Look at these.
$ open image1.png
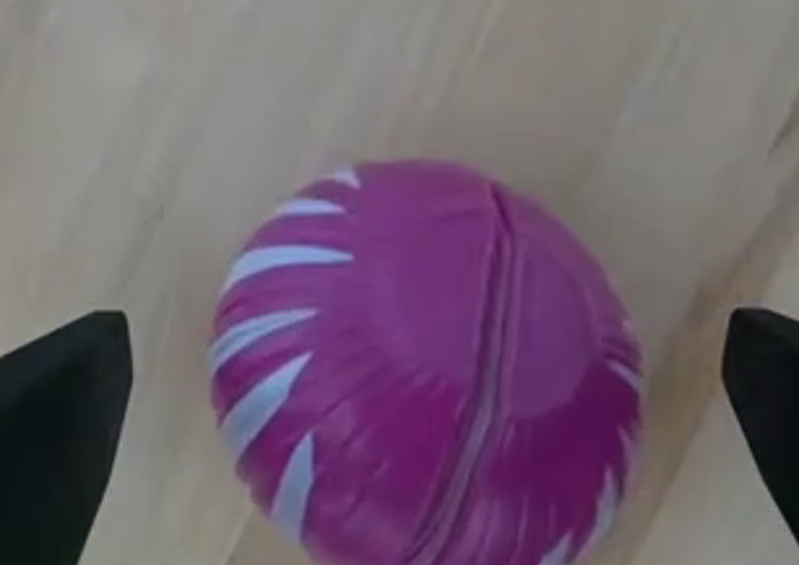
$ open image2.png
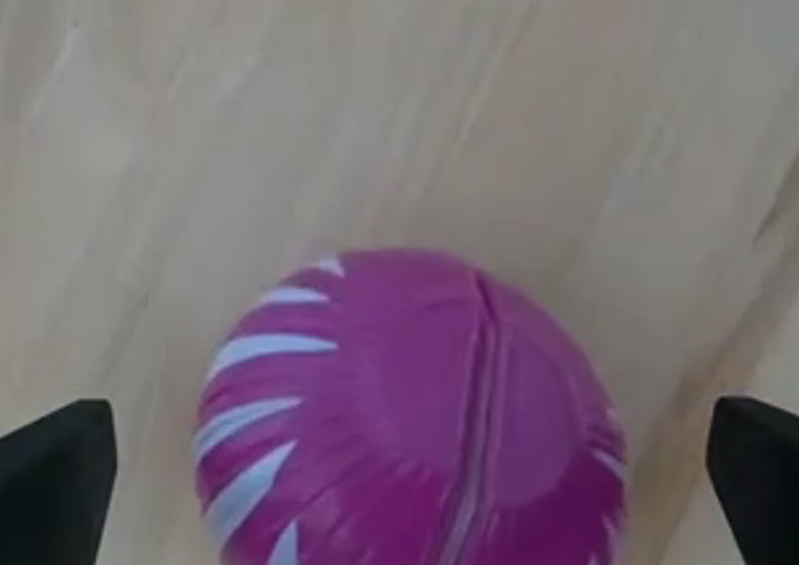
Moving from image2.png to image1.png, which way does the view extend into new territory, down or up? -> down
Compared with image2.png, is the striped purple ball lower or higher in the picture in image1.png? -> higher
